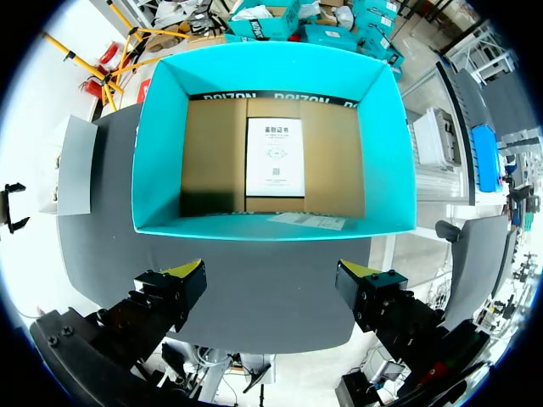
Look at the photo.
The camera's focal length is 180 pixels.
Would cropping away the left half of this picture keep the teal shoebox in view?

no

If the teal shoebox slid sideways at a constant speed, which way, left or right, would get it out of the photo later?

right

